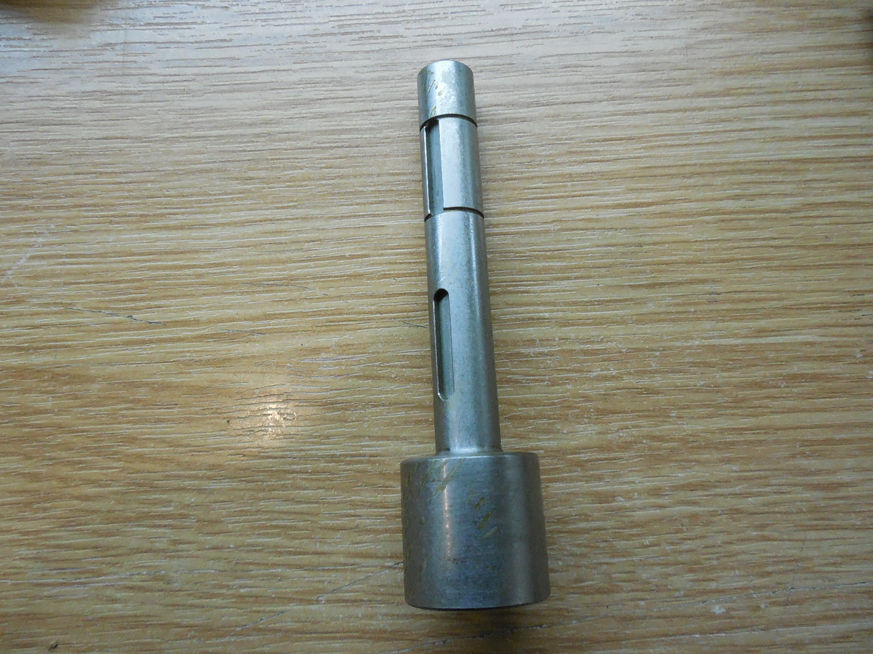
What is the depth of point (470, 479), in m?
0.19
